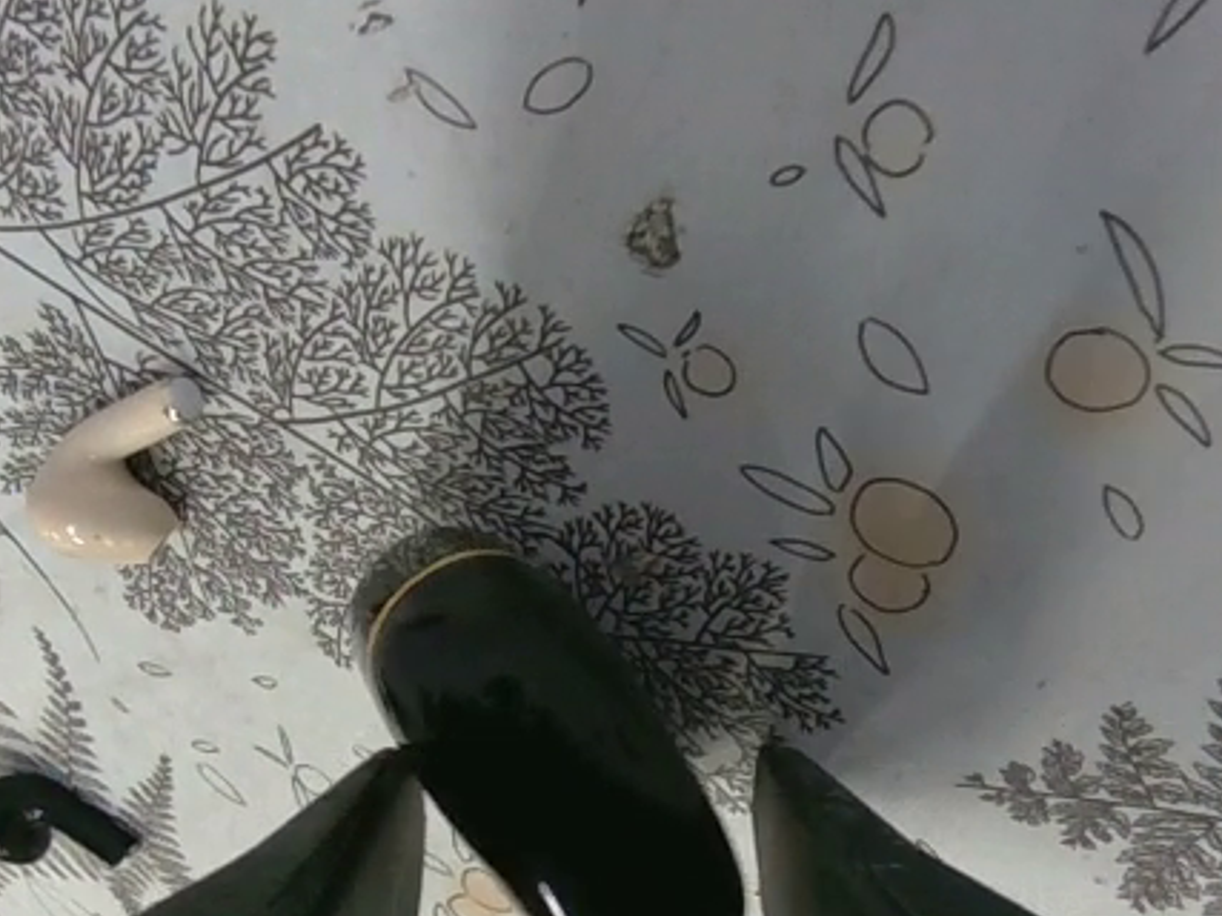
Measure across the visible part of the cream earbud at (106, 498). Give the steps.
Physical size ~ 2.1 cm
Endpoints: (96, 558), (124, 398)
Apparent size = sqrt((124 - 96)**2 + (558 - 398)**2) = 162 px
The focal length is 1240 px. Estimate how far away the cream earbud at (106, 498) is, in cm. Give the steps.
Distance = focal length * physical size / apparent size = 1240 * 2.1 / 162 = 16.1 cm
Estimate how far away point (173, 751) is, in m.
0.200
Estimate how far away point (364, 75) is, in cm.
11.6
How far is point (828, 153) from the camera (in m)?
0.104
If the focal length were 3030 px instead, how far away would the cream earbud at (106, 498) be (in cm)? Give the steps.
Distance = focal length * physical size / apparent size = 3030 * 2.1 / 162 = 39.3 cm
